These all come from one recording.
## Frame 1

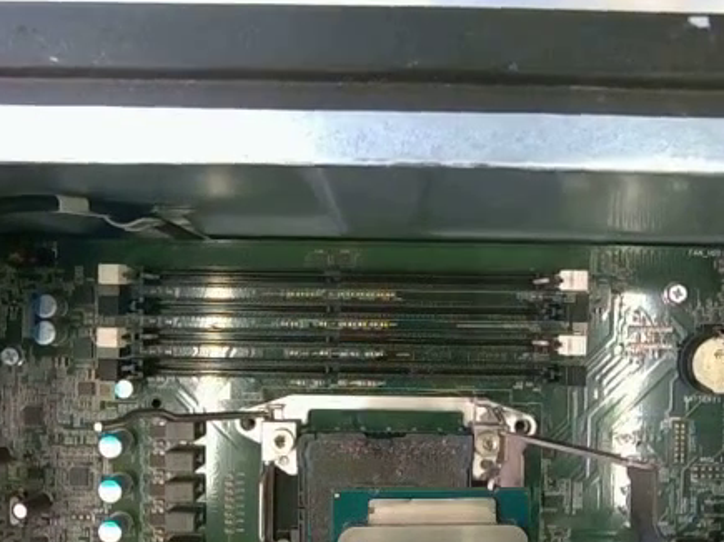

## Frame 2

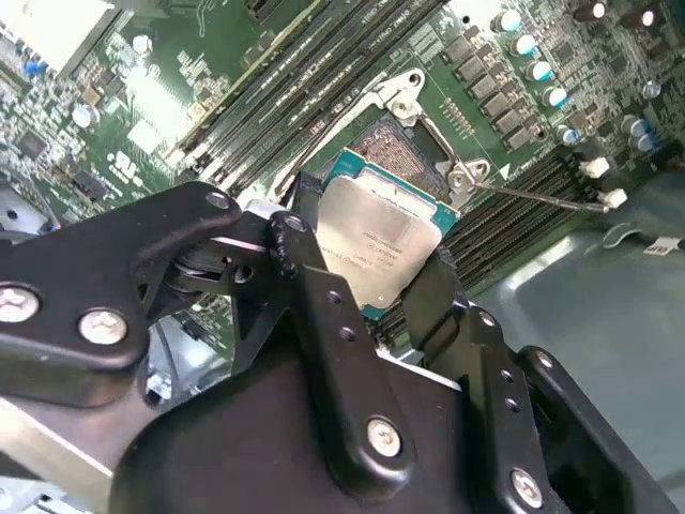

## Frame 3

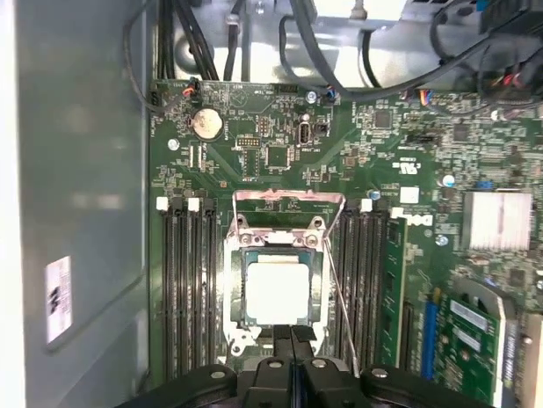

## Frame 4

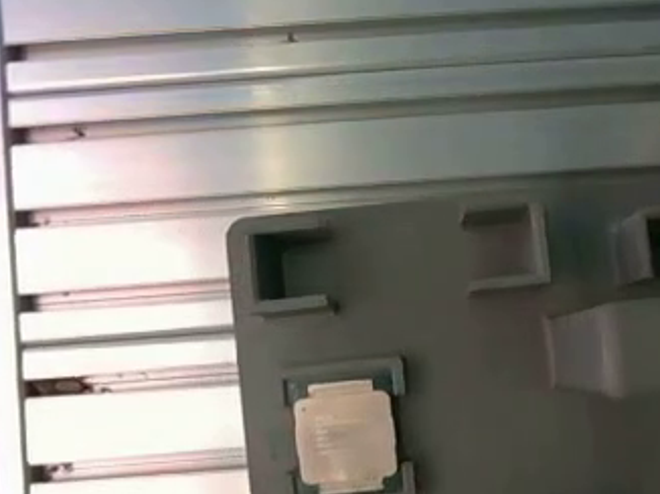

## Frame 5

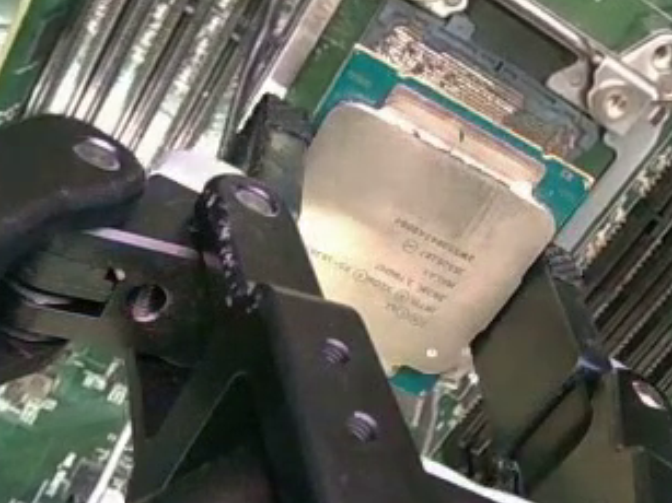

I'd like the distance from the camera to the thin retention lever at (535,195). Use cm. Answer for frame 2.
21.7 cm

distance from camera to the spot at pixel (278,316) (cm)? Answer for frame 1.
22.7 cm

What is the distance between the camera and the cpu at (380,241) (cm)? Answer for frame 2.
14.5 cm

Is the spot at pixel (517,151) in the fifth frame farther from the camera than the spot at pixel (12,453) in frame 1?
No

